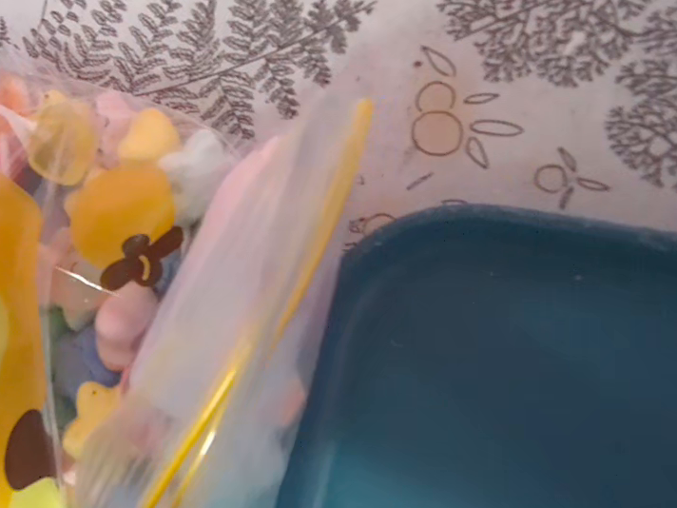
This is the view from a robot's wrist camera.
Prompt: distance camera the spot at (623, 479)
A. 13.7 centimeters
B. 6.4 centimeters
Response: A

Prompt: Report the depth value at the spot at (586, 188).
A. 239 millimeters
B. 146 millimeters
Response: B

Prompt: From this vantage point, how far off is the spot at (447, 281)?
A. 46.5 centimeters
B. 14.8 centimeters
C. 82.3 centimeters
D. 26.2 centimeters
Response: B

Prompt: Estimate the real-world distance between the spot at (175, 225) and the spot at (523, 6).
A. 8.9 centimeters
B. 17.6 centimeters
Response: A

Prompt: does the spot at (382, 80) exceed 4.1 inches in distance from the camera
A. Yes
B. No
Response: A

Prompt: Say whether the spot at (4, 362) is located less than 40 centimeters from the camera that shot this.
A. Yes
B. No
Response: A

